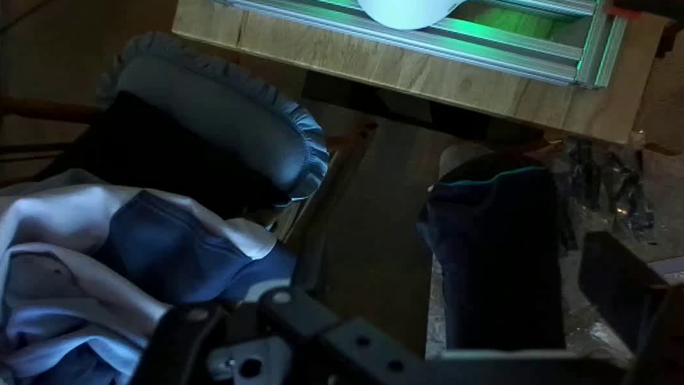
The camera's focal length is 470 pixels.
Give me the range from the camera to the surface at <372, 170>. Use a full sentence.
The image puts the surface at <372, 170> at a depth of 1490 millimetres.
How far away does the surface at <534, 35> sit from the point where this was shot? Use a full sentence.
Looking through the camera, the surface at <534, 35> is about 564 millimetres away.
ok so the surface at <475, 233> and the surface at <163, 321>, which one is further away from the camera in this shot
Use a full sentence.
Of the surface at <475, 233> and the surface at <163, 321>, the one farther from the camera is the surface at <475, 233>.
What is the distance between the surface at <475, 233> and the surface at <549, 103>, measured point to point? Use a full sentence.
The segment joining the surface at <475, 233> and the surface at <549, 103> has a length of 190 millimetres.
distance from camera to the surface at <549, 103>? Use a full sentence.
The range from the camera to the surface at <549, 103> is 574 millimetres.
